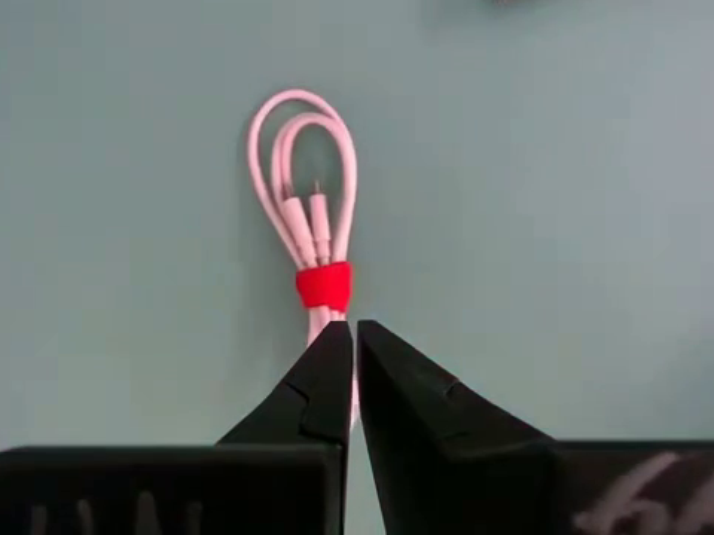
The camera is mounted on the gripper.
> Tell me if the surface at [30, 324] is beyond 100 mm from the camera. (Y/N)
Y
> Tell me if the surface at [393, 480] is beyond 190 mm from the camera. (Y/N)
N
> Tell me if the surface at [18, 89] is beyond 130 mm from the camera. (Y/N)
Y
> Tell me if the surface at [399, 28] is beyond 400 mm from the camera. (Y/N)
N
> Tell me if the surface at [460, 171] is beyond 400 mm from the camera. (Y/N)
N
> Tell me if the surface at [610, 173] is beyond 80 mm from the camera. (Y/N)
Y
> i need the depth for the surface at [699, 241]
It's roughly 202 mm from the lens.
